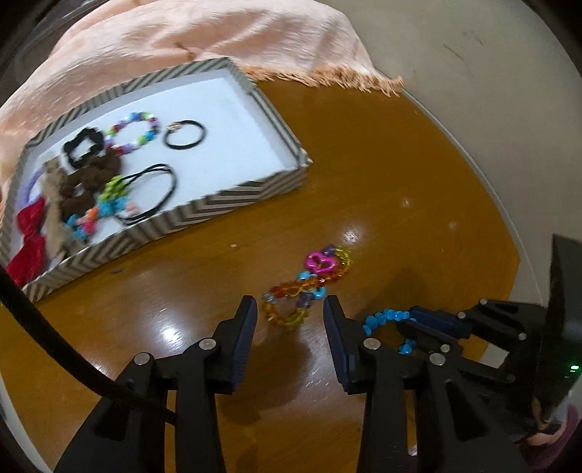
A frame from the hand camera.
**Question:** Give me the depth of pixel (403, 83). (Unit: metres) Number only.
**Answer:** 0.360

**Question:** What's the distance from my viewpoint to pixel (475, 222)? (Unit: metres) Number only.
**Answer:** 0.254

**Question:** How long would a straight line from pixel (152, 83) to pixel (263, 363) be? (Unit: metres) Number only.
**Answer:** 0.339

